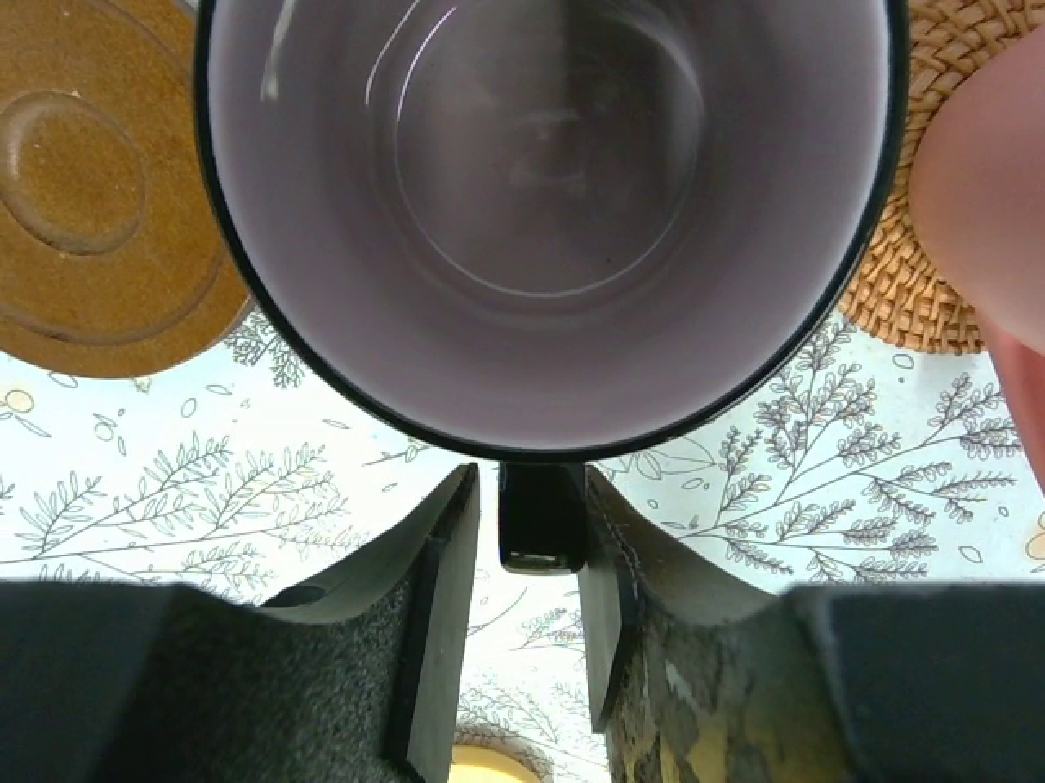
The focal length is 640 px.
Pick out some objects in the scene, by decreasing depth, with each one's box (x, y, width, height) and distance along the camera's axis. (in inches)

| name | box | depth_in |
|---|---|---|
| woven wicker trivet | [839, 0, 206, 354] | 6.9 |
| brown ceramic saucer | [0, 0, 250, 377] | 6.8 |

